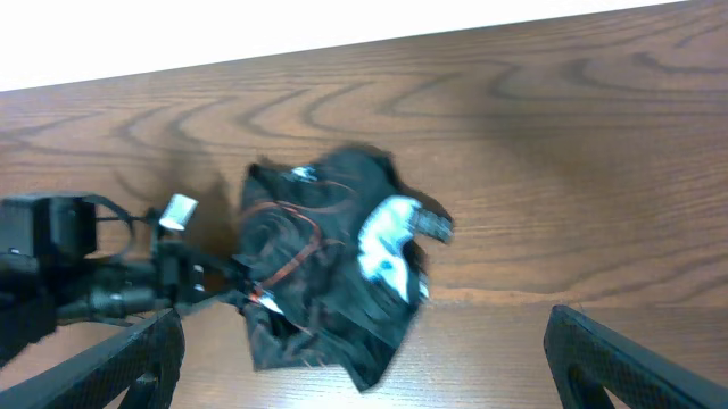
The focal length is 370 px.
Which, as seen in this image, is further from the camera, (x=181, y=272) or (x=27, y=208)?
(x=181, y=272)

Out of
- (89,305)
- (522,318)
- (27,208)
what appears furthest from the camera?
(522,318)

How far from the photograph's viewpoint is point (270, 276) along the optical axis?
41.6 centimetres

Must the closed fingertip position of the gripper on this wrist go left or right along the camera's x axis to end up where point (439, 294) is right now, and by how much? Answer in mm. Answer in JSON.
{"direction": "right", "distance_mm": 87}

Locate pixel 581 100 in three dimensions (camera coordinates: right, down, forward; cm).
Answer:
(25.8, -11.9, 42.8)

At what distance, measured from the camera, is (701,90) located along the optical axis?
40.5cm

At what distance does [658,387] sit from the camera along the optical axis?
0.060 meters

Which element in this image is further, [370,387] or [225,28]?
[225,28]

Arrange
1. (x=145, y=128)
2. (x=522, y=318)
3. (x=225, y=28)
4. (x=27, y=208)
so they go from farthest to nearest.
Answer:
(x=145, y=128)
(x=225, y=28)
(x=522, y=318)
(x=27, y=208)

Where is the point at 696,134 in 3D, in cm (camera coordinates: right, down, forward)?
(36.3, -7.4, 39.5)

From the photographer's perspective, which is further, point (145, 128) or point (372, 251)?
point (145, 128)

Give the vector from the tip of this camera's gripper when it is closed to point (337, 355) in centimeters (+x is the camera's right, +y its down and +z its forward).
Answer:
(-2.5, 12.8, 29.8)

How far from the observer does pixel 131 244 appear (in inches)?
19.08

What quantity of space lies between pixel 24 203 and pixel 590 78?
0.587 metres

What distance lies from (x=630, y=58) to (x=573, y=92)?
77mm

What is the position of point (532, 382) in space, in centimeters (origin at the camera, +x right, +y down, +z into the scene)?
(17.2, 18.0, 36.6)

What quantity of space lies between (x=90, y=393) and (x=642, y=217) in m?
0.470

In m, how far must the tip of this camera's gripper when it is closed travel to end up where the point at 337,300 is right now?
0.310

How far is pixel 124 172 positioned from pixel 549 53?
59.5cm

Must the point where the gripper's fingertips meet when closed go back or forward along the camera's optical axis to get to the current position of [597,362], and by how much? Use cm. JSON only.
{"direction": "back", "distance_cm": 2.2}

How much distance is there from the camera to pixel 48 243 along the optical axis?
0.316 meters

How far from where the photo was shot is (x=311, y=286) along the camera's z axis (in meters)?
0.405

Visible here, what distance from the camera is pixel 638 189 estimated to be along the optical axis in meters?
0.392

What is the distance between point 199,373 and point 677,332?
0.508 meters

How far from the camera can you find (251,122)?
508 millimetres

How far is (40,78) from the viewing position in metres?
0.592

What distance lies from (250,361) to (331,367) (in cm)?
9.7
